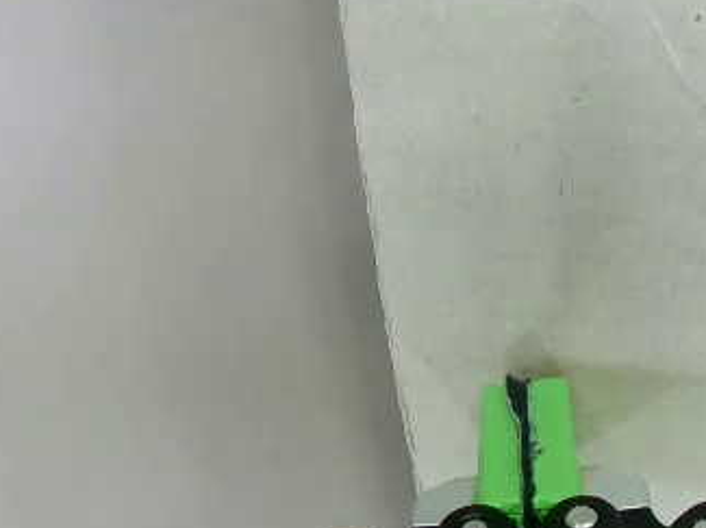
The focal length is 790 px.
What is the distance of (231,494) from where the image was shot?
25.5cm

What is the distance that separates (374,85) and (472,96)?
0.018m

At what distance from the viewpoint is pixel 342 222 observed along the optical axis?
0.733 ft

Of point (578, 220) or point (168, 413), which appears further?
point (168, 413)

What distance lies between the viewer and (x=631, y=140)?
0.440 ft

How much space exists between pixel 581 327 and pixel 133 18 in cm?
14.9

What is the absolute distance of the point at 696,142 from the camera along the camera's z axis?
0.131 m

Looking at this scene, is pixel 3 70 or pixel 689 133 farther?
pixel 3 70

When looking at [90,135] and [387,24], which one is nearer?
[387,24]

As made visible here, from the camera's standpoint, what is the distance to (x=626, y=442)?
155 mm

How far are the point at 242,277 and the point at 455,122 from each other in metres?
0.107

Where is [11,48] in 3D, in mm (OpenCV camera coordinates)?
(-104, -62, 217)

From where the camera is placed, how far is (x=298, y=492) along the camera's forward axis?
9.93 inches

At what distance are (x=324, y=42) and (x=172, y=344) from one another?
4.03 inches

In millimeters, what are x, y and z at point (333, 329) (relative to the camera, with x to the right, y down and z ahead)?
(-6, 19, 234)

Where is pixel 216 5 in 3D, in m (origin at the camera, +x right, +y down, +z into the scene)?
(-0.039, -0.071, 0.208)

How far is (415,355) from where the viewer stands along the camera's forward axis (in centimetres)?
16.0

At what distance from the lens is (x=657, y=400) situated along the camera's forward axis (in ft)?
0.492

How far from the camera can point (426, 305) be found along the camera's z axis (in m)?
0.156

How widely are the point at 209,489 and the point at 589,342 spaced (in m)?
0.155
